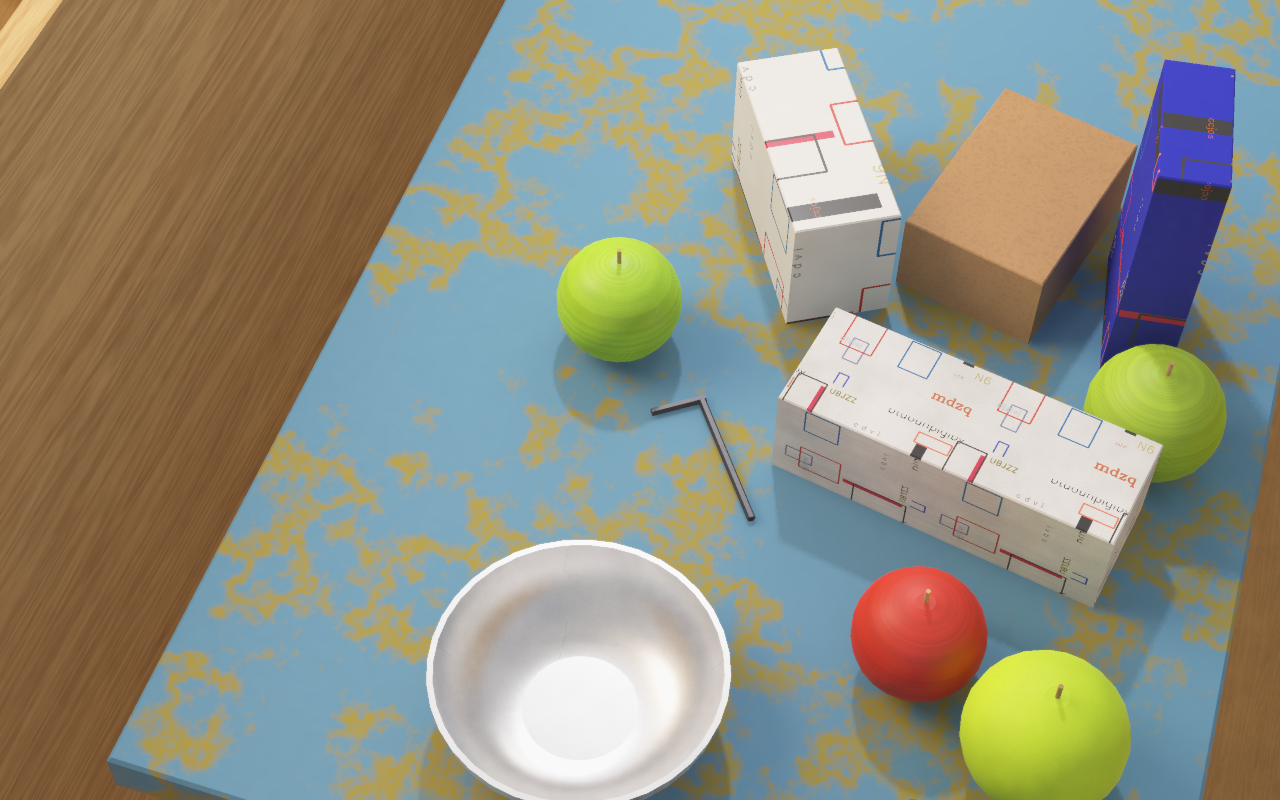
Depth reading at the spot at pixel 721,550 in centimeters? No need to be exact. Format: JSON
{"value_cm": 114}
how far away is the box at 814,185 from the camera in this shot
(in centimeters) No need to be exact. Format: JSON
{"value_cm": 118}
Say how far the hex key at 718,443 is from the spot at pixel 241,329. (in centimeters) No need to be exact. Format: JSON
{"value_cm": 46}
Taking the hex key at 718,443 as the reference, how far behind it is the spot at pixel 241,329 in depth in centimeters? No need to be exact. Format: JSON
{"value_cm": 31}
